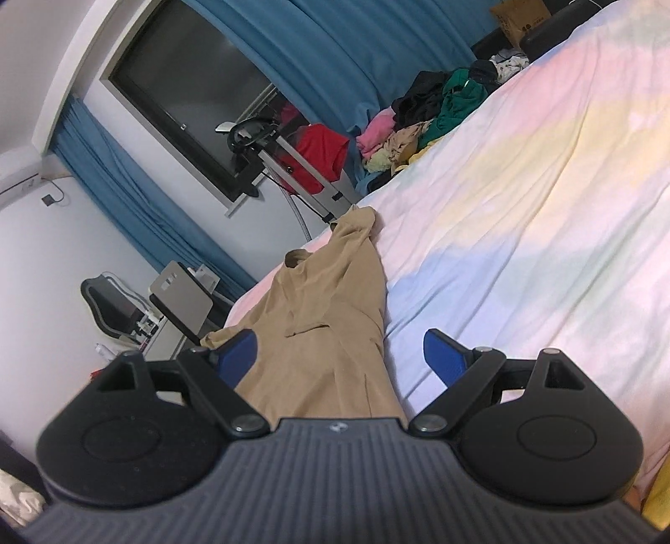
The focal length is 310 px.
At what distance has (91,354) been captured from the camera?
1.27 m

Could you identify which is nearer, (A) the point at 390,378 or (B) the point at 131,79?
(A) the point at 390,378

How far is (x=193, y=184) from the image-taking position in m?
1.87

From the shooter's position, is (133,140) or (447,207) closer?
(447,207)

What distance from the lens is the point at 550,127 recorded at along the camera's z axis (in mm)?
378

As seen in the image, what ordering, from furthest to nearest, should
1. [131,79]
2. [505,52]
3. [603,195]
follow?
[131,79] → [505,52] → [603,195]

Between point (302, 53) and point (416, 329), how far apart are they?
1572 mm

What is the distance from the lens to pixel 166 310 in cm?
135.4

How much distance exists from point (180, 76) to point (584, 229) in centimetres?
222.0

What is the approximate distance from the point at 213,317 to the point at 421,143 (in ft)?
5.91

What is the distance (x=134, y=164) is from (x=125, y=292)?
0.87 meters

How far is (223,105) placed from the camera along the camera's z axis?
171.2 centimetres

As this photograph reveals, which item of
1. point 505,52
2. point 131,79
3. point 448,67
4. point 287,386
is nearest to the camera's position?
point 287,386

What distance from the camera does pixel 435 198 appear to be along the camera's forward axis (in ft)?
1.65

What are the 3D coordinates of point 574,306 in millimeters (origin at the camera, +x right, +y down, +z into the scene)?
(200, 39, 210)

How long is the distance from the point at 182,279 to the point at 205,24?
160.7 cm

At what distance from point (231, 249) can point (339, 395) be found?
1943mm

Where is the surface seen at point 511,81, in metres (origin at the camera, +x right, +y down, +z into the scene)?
(0.405, -0.426, 0.563)

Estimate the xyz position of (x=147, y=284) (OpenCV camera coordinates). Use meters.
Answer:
(-1.376, 0.163, 1.920)

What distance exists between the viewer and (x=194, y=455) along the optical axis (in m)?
0.04

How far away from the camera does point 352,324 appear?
39.0 cm

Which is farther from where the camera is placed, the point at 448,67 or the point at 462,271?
the point at 448,67

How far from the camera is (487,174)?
437 mm
